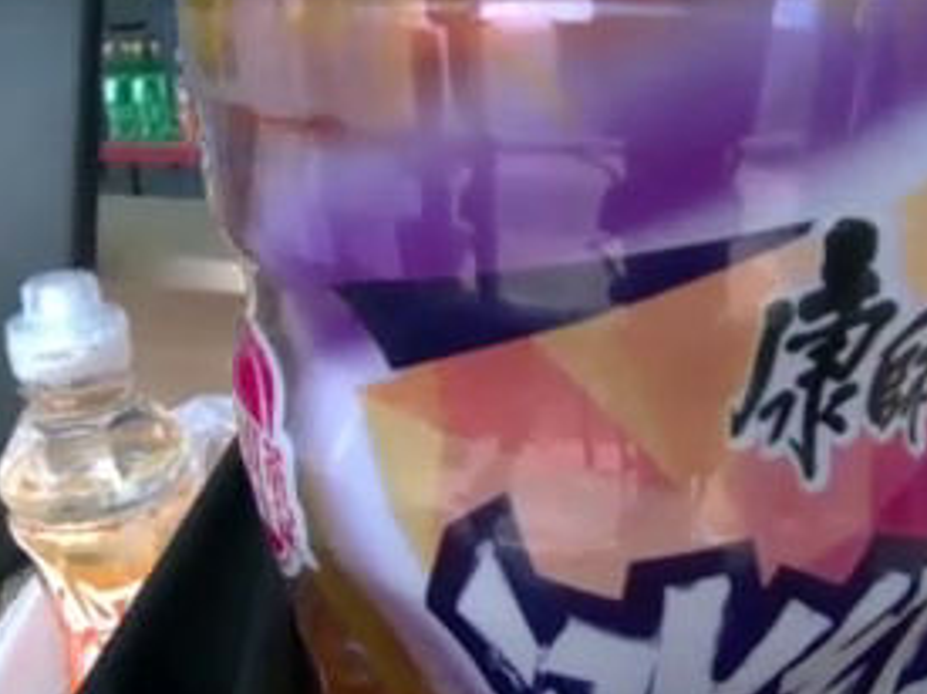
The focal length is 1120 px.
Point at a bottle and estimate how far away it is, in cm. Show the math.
Location: (102, 473)
Edges: (4, 501), (183, 433)
Size in pixels = √((183 − 4)² + (501 − 433)²) = 191 px
True size ≈ 6.2 cm
Depth = focal length × true size ÷ size in pixels = 1120 × 6.2 ÷ 191 = 36.4 cm
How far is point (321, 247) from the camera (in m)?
0.066
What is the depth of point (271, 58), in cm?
6.3
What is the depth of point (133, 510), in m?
0.371
